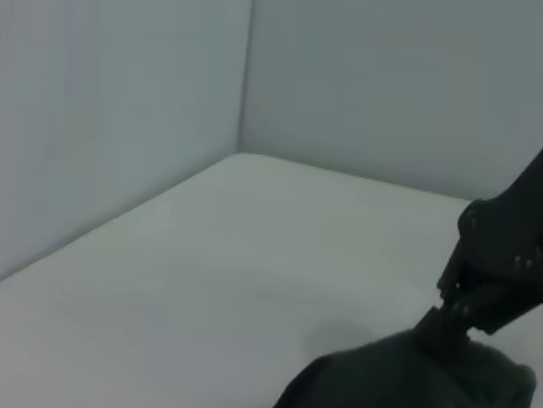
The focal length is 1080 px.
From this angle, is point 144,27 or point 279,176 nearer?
point 144,27

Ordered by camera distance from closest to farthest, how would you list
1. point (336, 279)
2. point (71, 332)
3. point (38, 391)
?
point (38, 391) < point (71, 332) < point (336, 279)

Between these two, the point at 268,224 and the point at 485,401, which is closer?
the point at 485,401

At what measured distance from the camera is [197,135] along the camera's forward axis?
0.919 metres

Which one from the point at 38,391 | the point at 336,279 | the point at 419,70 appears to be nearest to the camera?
the point at 38,391

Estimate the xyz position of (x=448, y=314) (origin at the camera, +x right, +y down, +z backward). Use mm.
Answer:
(93, 59, -573)

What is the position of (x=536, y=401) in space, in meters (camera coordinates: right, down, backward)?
(0.149, 0.112, -0.617)

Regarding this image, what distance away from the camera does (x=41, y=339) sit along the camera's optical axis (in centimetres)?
61.4

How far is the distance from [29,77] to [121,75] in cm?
11.6

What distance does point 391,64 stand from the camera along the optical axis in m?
0.941

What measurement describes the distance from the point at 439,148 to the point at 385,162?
0.050 meters

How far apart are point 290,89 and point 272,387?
1.434ft

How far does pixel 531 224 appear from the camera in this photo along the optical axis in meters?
0.538

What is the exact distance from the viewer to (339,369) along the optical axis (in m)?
0.568

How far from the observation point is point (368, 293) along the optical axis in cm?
72.9

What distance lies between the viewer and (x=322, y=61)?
0.962 metres

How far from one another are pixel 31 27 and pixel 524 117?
446 millimetres

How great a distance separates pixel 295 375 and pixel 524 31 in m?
0.419

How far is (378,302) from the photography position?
2.358 ft

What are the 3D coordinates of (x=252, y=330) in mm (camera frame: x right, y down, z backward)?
(-11, 77, -657)

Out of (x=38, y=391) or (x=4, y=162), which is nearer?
(x=38, y=391)

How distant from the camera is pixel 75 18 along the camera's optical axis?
0.693 meters

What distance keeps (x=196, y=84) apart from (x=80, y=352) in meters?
0.341
